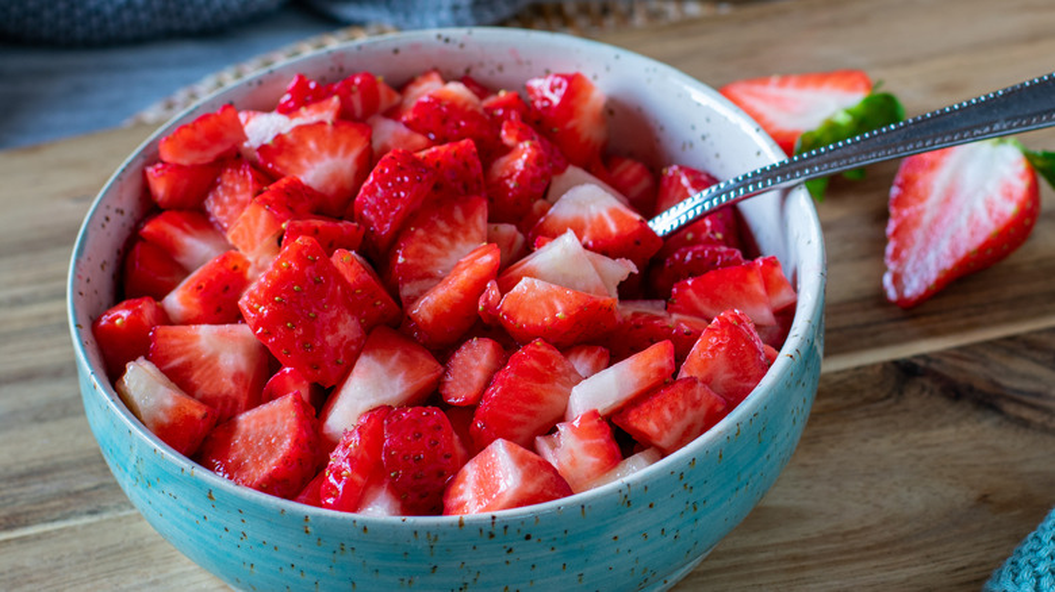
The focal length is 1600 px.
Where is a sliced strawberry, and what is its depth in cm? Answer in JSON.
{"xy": [956, 216], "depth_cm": 32.4}
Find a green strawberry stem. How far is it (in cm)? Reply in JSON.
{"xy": [848, 129], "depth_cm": 33.9}
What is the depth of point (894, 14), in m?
0.396
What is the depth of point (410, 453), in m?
0.245
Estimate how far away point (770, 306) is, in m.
0.270
